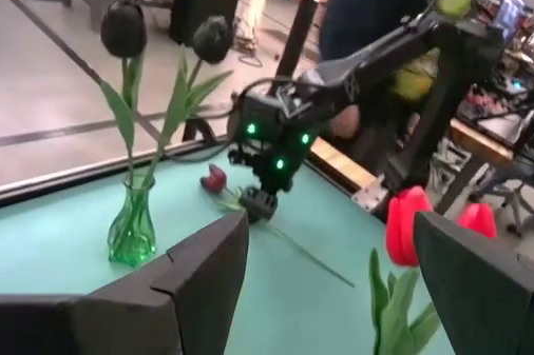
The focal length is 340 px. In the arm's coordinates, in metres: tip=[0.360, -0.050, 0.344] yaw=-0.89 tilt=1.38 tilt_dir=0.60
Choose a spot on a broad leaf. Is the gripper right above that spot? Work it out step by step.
Broad leaf: pixel (119, 109)
Where the gripper would land: below the picture
Offset right in the picture ≈ -0.156 m
Offset up in the picture ≈ 0.220 m
Picture right, in the arm's axes = (cos(yaw), sin(yaw)) = (cos(-0.89), sin(-0.89)) = (0.629, -0.777)
Picture up, in the arm's axes = (-sin(yaw), cos(yaw)) = (0.777, 0.629)
Move = offset right × picture right + offset up × picture up = -0.156 × (0.629, -0.777) + 0.220 × (0.777, 0.629) = (0.073, 0.260) m
Goal = tip + move = (0.360, -0.050) + (0.073, 0.260) = (0.433, 0.210) m
Length of the move = √(0.073² + 0.260²) = 0.270 m
Lined up (within 0.02 m)? 0.270 ≥ 0.02, so no
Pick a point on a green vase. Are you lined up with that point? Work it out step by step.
Green vase: pixel (131, 238)
Where the gripper would land: below the picture
Offset right in the picture ≈ -0.136 m
Offset up in the picture ≈ 0.247 m
Picture right, in the arm's axes = (cos(yaw), sin(yaw)) = (cos(-0.89), sin(-0.89)) = (0.629, -0.777)
Picture up, in the arm's axes = (-sin(yaw), cos(yaw)) = (0.777, 0.629)
Move = offset right × picture right + offset up × picture up = -0.136 × (0.629, -0.777) + 0.247 × (0.777, 0.629) = (0.106, 0.261) m
Goal = tip + move = (0.360, -0.050) + (0.106, 0.261) = (0.466, 0.211) m
Length of the move = √(0.106² + 0.261²) = 0.282 m
Lined up (within 0.02 m)? 0.282 ≥ 0.02, so no
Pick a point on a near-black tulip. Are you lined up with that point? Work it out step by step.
Near-black tulip: pixel (122, 24)
Where the gripper would land: below the picture
Offset right in the picture ≈ -0.153 m
Offset up in the picture ≈ 0.202 m
Picture right, in the arm's axes = (cos(yaw), sin(yaw)) = (cos(-0.89), sin(-0.89)) = (0.629, -0.777)
Picture up, in the arm's axes = (-sin(yaw), cos(yaw)) = (0.777, 0.629)
Move = offset right × picture right + offset up × picture up = -0.153 × (0.629, -0.777) + 0.202 × (0.777, 0.629) = (0.061, 0.246) m
Goal = tip + move = (0.360, -0.050) + (0.061, 0.246) = (0.421, 0.196) m
Length of the move = √(0.061² + 0.246²) = 0.253 m
Lined up (within 0.02 m)? 0.253 ≥ 0.02, so no
